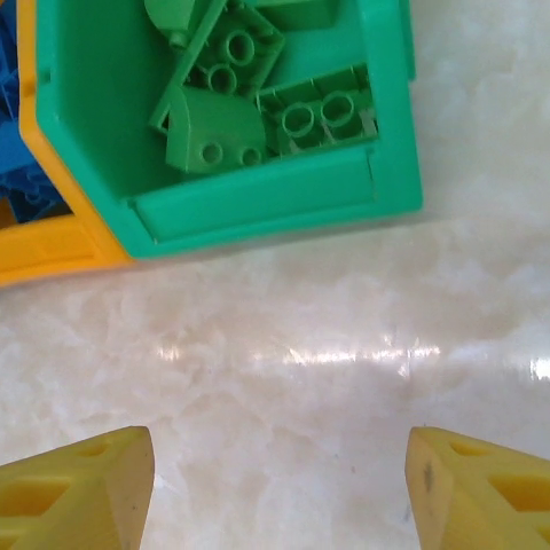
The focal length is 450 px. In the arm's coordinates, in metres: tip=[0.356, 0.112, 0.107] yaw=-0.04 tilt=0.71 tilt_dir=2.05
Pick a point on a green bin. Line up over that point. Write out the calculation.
Green bin: at (254, 201)
Spot straight below the gripper: (371, 400)
Gap right in the picture ≈ -0.031 m
Gap up in the picture ≈ 0.074 m
Picture right, in the arm's axes = (cos(yaw), sin(yaw)) = (cos(-0.04), sin(-0.04)) = (0.999, -0.040)
Picture up, in the arm's axes = (-sin(yaw), cos(yaw)) = (0.040, 0.999)
Move = gap right × picture right + gap up × picture up = -0.031 × (0.999, -0.040) + 0.074 × (0.040, 0.999) = (-0.028, 0.075) m
New position = tip + move = (0.356, 0.112) + (-0.028, 0.075) = (0.328, 0.187) m
Distance to move = √((-0.028)² + 0.075²) = 0.080 m
Already lined up (within 0.02 m)? 0.080 ≥ 0.02, so no
